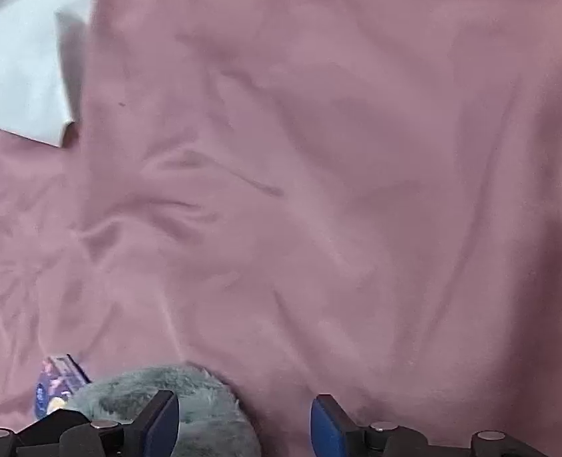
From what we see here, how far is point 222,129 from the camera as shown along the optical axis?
0.237m

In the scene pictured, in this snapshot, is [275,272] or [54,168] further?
[54,168]

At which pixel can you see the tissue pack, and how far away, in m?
(55,385), 0.270 m

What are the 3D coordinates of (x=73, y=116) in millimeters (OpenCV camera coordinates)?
(-147, -83, 332)

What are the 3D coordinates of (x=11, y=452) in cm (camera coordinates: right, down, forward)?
(-4.9, 4.0, 7.4)

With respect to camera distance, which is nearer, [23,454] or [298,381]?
[23,454]

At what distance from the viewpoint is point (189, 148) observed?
0.835ft

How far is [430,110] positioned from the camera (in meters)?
0.177

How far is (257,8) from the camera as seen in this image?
9.62 inches

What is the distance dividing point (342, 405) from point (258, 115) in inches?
5.16

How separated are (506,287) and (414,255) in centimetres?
3.4

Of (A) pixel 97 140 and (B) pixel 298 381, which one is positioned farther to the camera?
(A) pixel 97 140

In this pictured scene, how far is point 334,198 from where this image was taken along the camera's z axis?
0.622 ft

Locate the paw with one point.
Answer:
(208, 444)

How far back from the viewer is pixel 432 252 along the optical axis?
0.519 ft

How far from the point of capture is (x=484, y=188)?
15.3 centimetres

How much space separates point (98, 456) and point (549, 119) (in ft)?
0.521

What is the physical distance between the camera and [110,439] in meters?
0.090

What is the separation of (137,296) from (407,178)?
0.527ft
